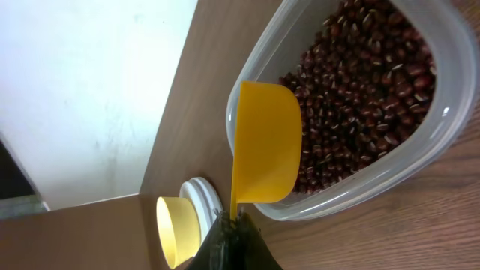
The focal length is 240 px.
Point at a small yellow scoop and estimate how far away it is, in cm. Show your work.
Pixel: (268, 117)
Endpoints: (235, 149), (300, 154)
Size in pixels = √((300 - 235)² + (154 - 149)²) = 65 px
Physical size ≈ 2.7 cm
Depth = focal length · physical size / size in pixels = 240 · 2.7 / 65 = 10.0 cm
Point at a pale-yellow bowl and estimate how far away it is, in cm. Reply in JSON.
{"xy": [177, 220], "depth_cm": 37.8}
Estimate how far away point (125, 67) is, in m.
0.514
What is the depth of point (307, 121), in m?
0.177
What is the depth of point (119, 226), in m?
1.090
